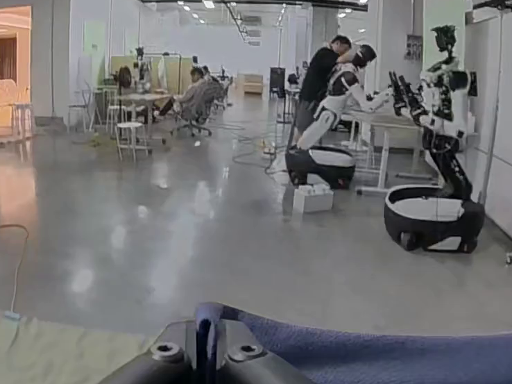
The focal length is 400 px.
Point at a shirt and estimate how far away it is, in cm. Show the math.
Location: (322, 64)
Opposite edges: (308, 102), (328, 47)
Apparent size = sqrt((328 - 308)^2 + (102 - 47)^2) = 59 px
Real size: about 61.5 cm
Distance = focal length * real size / apparent size = 400 * 61.5 / 59 = 416.9 cm
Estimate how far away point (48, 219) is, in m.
2.89
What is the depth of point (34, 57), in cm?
652.2
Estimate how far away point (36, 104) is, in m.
6.64
